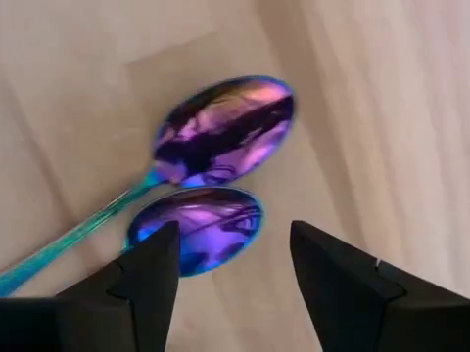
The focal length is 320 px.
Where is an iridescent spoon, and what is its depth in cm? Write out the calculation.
Location: (217, 211)
Opposite edges: (181, 191), (208, 269)
Apparent span = sqrt((208 - 181)**2 + (269 - 191)**2) = 83 px
Real span ~ 3.7 cm
Depth = focal length * real span / apparent span = 320 * 3.7 / 83 = 14.3 cm
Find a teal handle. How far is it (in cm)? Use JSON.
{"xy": [0, 287], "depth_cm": 13.9}
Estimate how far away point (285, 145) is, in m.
0.17
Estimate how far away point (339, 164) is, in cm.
17.5
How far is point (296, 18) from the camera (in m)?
0.15
